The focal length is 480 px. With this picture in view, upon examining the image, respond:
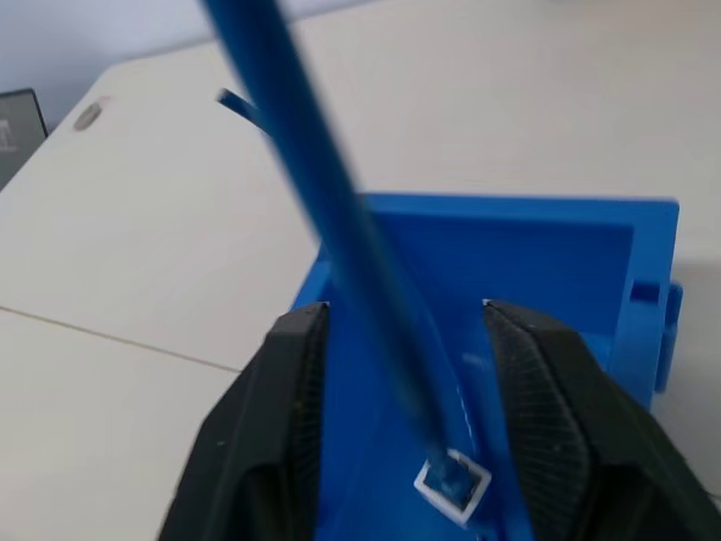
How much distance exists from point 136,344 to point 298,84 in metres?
0.355

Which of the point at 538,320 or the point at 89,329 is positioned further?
the point at 89,329

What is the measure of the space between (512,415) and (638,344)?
0.076m

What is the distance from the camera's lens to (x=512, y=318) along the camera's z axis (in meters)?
0.086

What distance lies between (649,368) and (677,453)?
8.1 cm

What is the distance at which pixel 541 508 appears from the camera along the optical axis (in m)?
0.071

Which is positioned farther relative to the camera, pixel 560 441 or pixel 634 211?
pixel 634 211

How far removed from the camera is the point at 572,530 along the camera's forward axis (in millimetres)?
63

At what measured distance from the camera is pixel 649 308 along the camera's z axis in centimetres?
14.0

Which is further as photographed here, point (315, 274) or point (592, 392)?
point (315, 274)

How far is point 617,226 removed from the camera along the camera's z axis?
158 millimetres

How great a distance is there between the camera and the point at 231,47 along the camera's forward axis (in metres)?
0.060

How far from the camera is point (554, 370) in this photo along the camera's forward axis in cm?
6.9

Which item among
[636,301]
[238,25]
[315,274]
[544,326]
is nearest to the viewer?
[238,25]

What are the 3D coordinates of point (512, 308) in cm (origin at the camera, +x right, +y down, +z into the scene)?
(2.9, 0.7, 9.2)

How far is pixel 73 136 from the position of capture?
2.252 feet

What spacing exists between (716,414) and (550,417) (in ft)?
0.531

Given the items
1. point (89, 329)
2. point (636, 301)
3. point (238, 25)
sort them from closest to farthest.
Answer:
point (238, 25) → point (636, 301) → point (89, 329)

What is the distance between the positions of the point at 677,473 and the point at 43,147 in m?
0.847

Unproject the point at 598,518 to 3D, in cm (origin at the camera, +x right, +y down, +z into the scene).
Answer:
(3.1, 3.2, 6.2)

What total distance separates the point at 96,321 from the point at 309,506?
1.318 feet

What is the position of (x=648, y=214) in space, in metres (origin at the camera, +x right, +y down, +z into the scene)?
(0.093, -0.018, 0.155)

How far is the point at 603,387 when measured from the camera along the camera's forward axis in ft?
0.217
